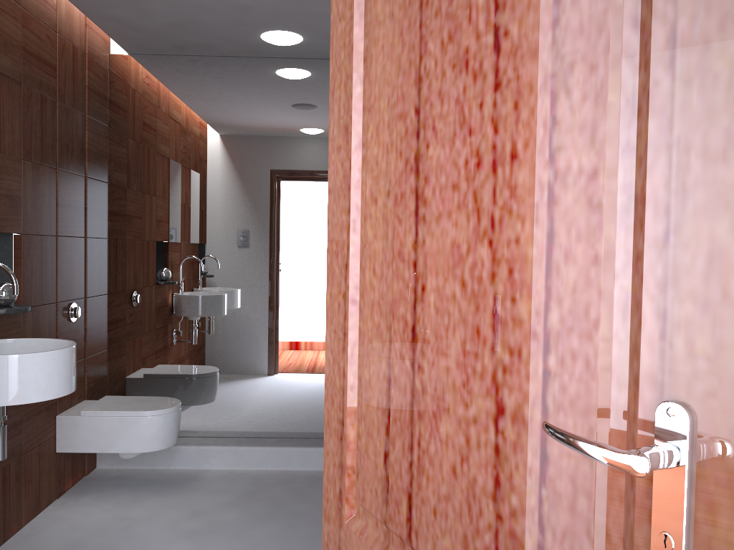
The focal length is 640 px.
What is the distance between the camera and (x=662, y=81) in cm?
45

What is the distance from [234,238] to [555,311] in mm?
3247

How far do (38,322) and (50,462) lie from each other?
0.68m

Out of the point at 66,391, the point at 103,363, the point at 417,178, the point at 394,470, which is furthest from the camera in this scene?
the point at 103,363

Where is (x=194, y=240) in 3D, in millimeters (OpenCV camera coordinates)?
(-988, -195, 3644)

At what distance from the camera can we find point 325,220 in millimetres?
3659

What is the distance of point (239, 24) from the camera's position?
10.2 feet

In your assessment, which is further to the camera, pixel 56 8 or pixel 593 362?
pixel 56 8

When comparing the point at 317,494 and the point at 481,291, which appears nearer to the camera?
the point at 481,291

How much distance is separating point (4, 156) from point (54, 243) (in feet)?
1.81

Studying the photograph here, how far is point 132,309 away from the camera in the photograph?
3.65 metres

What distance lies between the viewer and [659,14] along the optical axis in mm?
448

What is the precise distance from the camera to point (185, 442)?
360cm

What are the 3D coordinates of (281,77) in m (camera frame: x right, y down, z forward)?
(-0.49, -1.13, 3.62)

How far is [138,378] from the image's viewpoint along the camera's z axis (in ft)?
12.0

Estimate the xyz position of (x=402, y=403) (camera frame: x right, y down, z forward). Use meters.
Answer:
(0.04, 0.16, 0.78)

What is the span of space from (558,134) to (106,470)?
3.54m

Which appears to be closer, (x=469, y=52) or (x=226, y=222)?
(x=469, y=52)

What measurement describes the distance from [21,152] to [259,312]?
149cm

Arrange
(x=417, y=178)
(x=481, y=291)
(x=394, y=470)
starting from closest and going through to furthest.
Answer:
(x=481, y=291) < (x=417, y=178) < (x=394, y=470)

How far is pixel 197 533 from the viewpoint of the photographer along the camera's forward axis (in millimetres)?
2733

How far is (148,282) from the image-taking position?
365 centimetres

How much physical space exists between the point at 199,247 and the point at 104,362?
0.84 m
